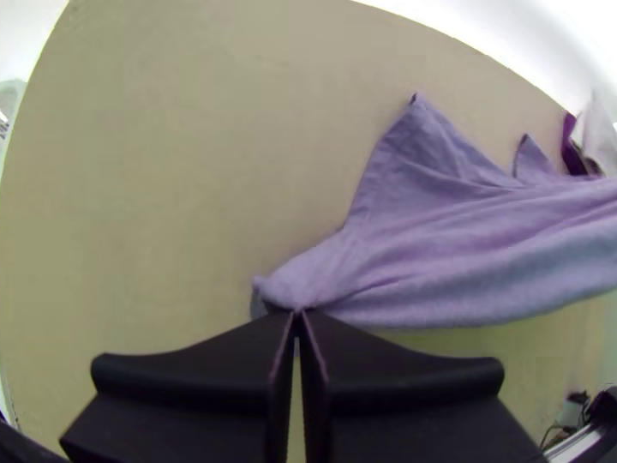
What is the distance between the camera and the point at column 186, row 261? 230 millimeters
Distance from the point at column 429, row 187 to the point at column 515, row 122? 265 millimeters
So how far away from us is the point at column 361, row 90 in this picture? 291 millimeters
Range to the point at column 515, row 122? 368 millimeters
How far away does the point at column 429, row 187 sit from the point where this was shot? 280 millimeters
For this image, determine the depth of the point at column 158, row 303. 220 millimeters
